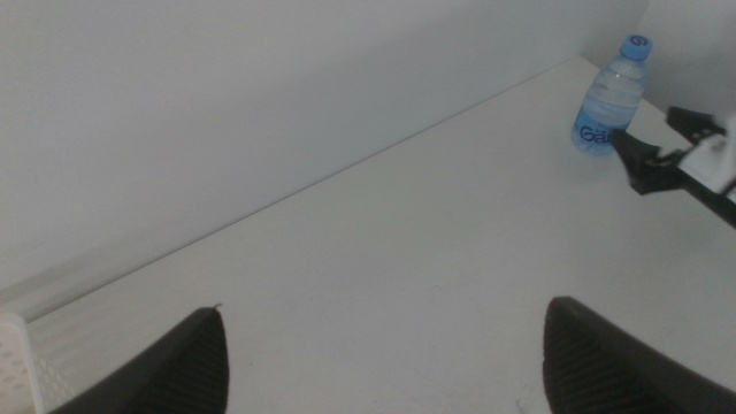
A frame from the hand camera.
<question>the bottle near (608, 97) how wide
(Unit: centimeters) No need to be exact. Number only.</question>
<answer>6</answer>
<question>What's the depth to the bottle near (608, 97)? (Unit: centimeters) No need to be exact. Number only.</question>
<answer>64</answer>
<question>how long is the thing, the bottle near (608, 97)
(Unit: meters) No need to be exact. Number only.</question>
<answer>0.16</answer>
